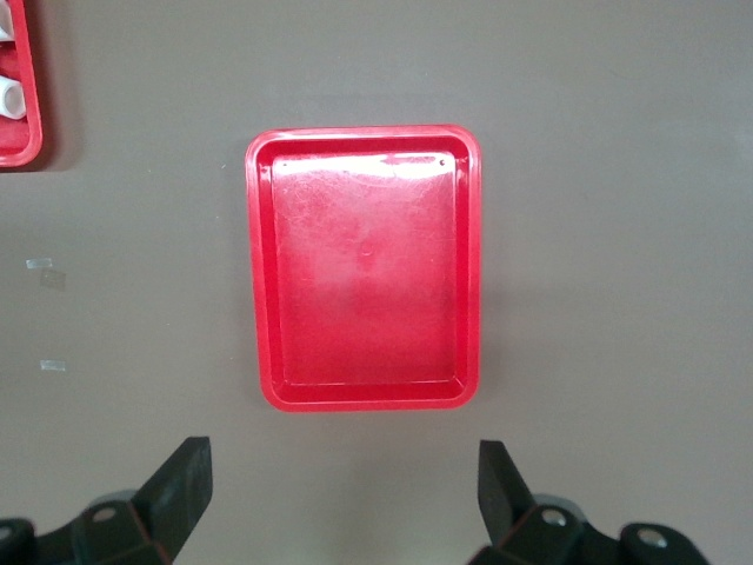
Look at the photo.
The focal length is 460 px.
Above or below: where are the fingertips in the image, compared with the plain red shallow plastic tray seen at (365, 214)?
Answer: below
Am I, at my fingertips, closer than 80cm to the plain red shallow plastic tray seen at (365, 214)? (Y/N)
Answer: Y
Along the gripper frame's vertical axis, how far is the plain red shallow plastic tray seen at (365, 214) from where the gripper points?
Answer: 9.8cm up
